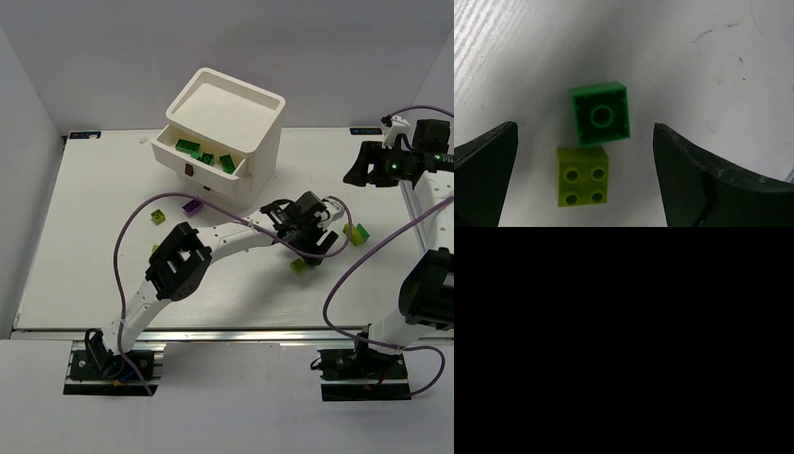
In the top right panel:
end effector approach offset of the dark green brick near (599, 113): 0.6 inches
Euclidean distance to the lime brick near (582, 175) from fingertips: 1.4 inches
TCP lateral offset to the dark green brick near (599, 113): 0.3 inches to the right
